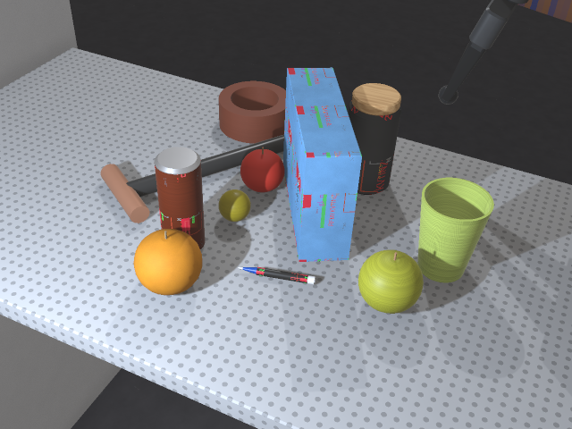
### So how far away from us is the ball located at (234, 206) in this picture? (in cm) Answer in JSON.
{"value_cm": 86.4}

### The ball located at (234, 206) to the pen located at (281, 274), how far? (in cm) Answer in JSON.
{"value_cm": 11.9}

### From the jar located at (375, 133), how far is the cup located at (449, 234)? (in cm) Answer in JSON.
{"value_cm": 18.9}

